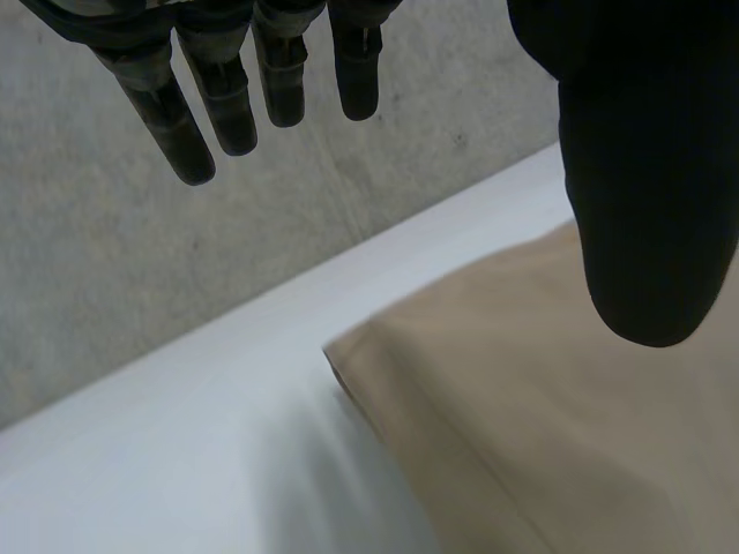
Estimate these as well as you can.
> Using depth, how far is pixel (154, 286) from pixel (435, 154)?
44.5 centimeters.
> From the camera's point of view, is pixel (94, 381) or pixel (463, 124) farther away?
Pixel (463, 124).
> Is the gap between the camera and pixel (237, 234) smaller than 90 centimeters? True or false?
True.
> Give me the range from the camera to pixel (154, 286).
58.8 centimeters.
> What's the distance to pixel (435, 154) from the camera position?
69.5 centimeters.
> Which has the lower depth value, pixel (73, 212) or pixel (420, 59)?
Pixel (73, 212).
